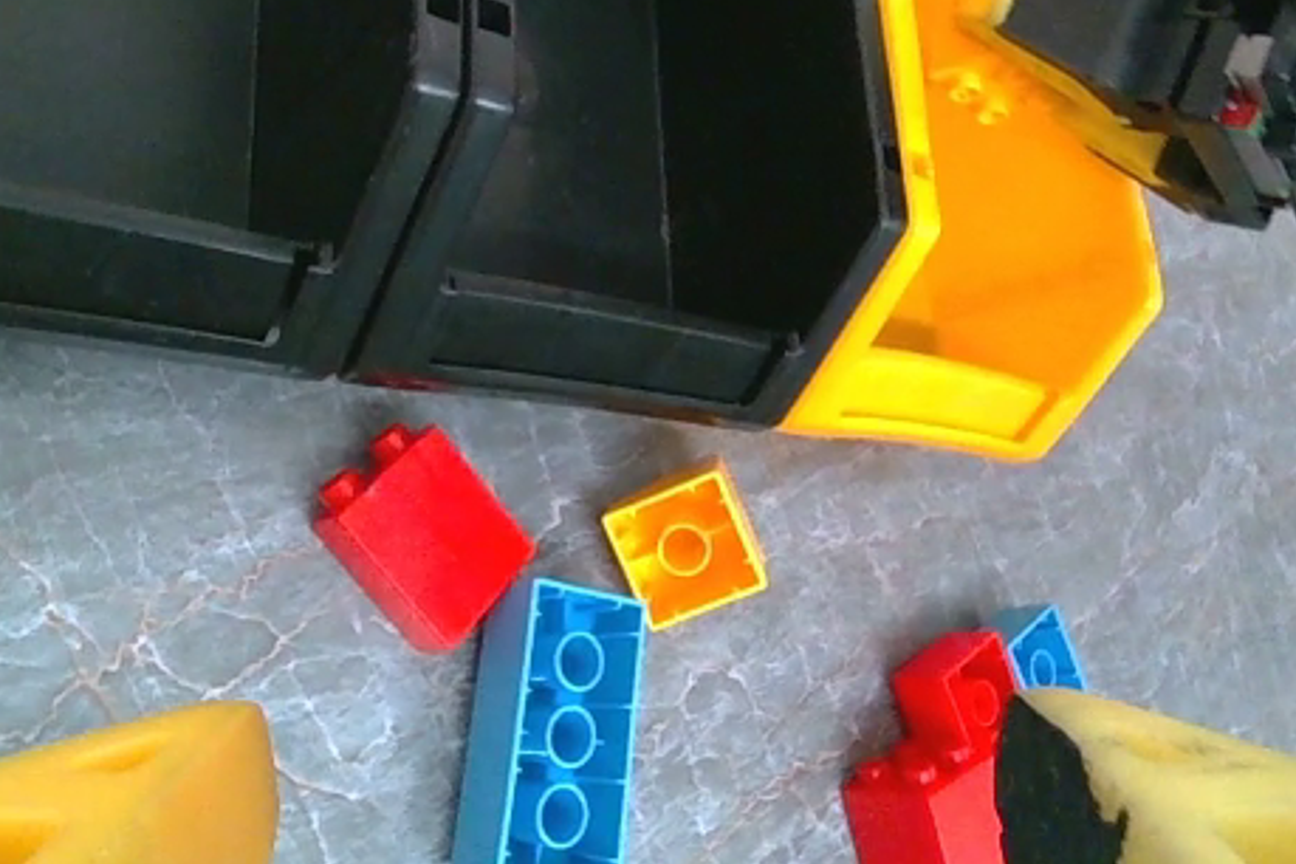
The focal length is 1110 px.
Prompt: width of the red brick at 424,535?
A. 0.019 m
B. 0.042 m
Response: B.

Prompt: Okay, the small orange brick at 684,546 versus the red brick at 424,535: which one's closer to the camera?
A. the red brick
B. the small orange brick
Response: A.

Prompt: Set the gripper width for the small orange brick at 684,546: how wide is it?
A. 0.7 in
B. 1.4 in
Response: B.

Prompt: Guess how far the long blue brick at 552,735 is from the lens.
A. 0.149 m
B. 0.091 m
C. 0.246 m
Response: C.

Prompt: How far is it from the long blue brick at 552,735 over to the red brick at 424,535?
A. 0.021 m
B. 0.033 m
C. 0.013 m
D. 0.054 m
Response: D.

